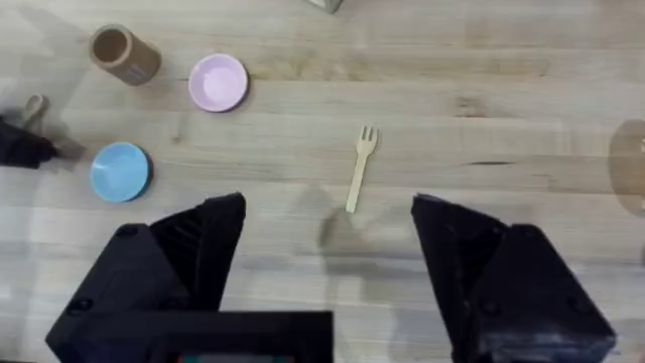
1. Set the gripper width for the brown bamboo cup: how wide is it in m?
0.054 m
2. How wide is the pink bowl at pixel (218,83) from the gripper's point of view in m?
0.080 m
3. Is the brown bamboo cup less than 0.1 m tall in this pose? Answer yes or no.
yes
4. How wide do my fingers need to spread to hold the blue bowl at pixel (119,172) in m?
0.080 m
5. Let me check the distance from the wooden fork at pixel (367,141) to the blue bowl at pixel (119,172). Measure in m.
0.328 m
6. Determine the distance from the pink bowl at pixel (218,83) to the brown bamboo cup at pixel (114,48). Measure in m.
0.140 m
